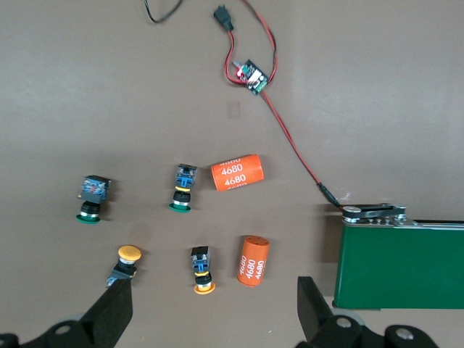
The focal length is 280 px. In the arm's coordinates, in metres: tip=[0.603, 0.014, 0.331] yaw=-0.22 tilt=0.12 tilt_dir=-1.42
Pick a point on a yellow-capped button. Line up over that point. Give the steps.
Yellow-capped button: pixel (129, 253)
Going straight down, the gripper lands at: (220, 179)
Offset right in the picture ≈ -0.164 m
Offset up in the picture ≈ -0.133 m
Picture right, in the arm's axes = (cos(yaw), sin(yaw)) = (cos(-0.22), sin(-0.22)) = (0.976, -0.218)
Picture up, in the arm's axes = (-sin(yaw), cos(yaw)) = (0.218, 0.976)
Move = offset right × picture right + offset up × picture up = -0.164 × (0.976, -0.218) + (-0.133) × (0.218, 0.976) = (-0.189, -0.094) m
New position = tip + move = (0.603, 0.014) + (-0.189, -0.094) = (0.414, -0.080) m
Length of the move = √((-0.189)² + (-0.094)²) = 0.211 m
Lined up to begin with (within 0.02 m)? 0.211 ≥ 0.02, so no
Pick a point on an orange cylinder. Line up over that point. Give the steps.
Orange cylinder: pixel (255, 251)
Going straight down, the gripper lands at: (220, 179)
Offset right in the picture ≈ 0.058 m
Offset up in the picture ≈ -0.130 m
Picture right, in the arm's axes = (cos(yaw), sin(yaw)) = (cos(-0.22), sin(-0.22)) = (0.976, -0.218)
Picture up, in the arm's axes = (-sin(yaw), cos(yaw)) = (0.218, 0.976)
Move = offset right × picture right + offset up × picture up = 0.058 × (0.976, -0.218) + (-0.130) × (0.218, 0.976) = (0.028, -0.140) m
New position = tip + move = (0.603, 0.014) + (0.028, -0.140) = (0.631, -0.126) m
Length of the move = √(0.028² + (-0.140)²) = 0.143 m
Lined up to begin with (within 0.02 m)? 0.143 ≥ 0.02, so no
